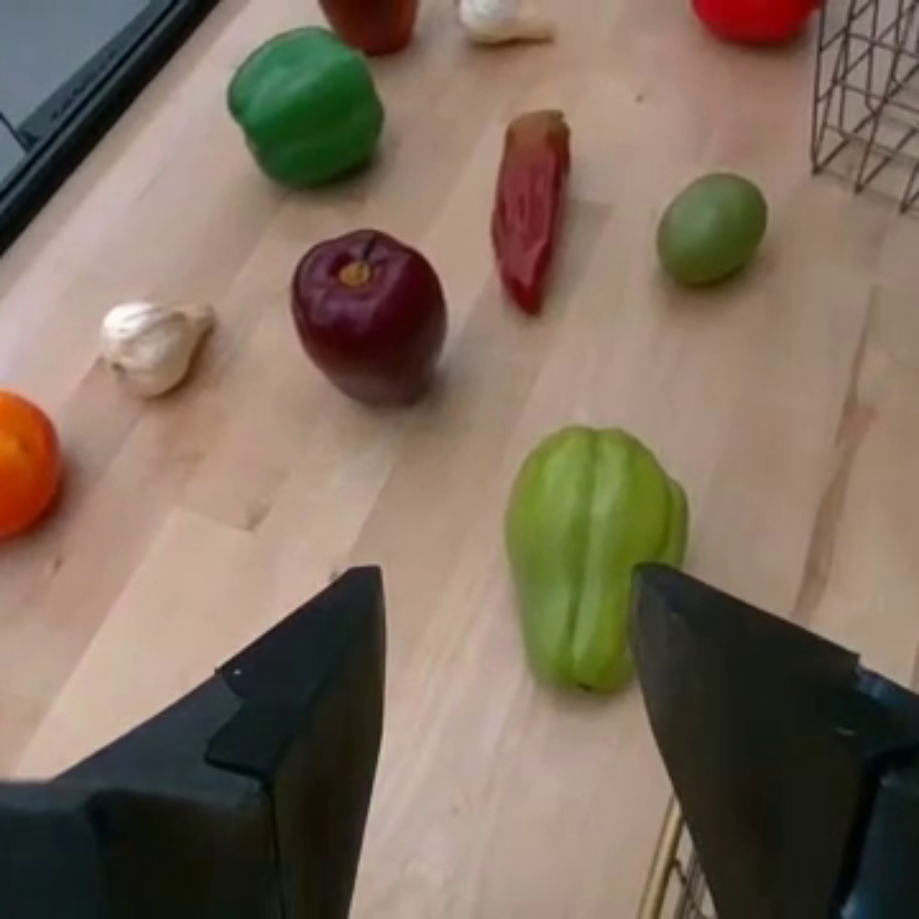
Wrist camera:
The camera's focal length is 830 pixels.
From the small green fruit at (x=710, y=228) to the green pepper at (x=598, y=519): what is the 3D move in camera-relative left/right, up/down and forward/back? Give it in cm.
Left by 7.3 cm, then down by 13.6 cm, then back by 8.6 cm

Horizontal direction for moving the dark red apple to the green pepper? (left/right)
Right

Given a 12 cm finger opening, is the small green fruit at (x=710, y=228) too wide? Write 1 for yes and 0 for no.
0

